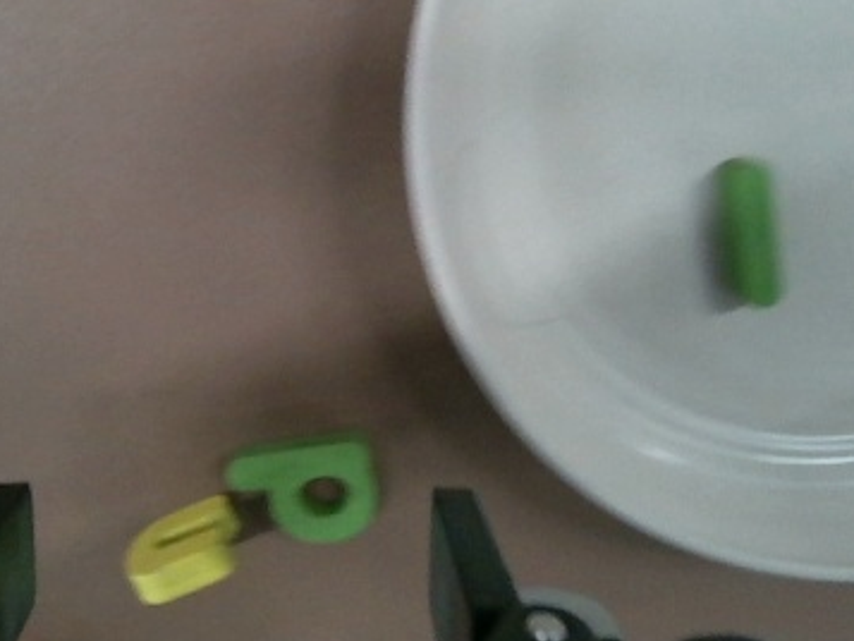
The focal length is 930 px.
[request] How far do I shift left or right to line up with the beige plate @ (580, 405)? Tell me briefly.
[reply] It comes to 2.8 inches to the right.
[request] Tell me how far into the scene the beige plate @ (580, 405) sits, measured from the camera. Tell me briefly.
[reply] 7.7 inches.
